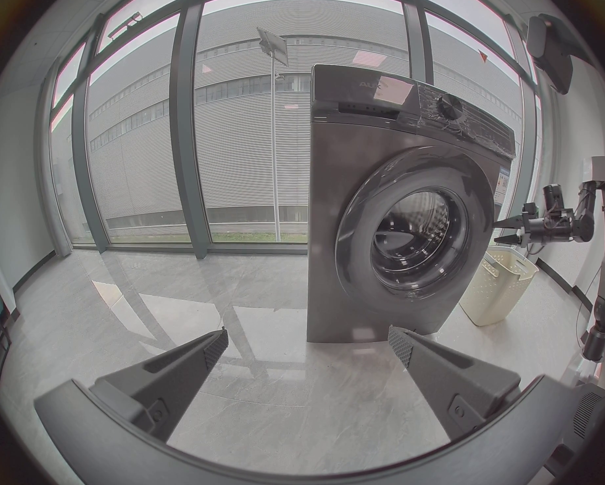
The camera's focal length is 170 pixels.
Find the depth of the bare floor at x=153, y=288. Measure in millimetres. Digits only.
837
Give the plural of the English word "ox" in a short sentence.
The plural of "ox" is "oxen".
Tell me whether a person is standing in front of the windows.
No, nobody is standing in front of the windows.
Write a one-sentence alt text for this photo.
A fisheye view past two dark gripper fingers shows a dark front-loading appliance in a room with tall windows.
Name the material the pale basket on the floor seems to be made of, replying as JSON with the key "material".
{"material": "plastic"}
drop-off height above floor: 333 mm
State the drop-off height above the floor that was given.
The given drop-off height above the floor is 333 mm.
